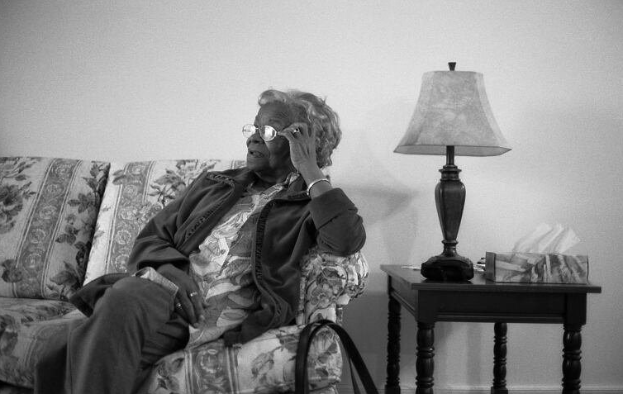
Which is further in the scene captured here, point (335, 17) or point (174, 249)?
point (335, 17)

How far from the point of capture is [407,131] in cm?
191

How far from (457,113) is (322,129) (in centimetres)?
45

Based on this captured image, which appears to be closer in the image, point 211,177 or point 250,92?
point 211,177

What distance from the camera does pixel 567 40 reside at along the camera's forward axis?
7.77 ft

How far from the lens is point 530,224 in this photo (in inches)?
93.6

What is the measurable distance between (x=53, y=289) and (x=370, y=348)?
1291mm

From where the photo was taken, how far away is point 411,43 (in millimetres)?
2397

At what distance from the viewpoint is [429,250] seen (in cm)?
240

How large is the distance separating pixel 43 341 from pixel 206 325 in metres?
0.44

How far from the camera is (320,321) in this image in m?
1.44

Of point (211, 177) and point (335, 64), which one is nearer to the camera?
point (211, 177)

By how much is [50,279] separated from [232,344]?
934 mm

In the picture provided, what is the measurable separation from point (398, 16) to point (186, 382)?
1.74m

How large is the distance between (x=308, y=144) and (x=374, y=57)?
31.8 inches

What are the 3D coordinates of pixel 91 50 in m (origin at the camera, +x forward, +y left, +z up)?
(2.49, 0.99, 0.66)

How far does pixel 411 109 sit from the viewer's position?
94.4 inches

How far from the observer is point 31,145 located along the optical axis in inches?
99.3

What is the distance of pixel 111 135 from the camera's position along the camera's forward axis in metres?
2.48

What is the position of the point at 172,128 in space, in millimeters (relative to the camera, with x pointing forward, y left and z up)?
(2468, 618, 305)

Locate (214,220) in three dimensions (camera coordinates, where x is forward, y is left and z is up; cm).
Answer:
(178, 31, -8)
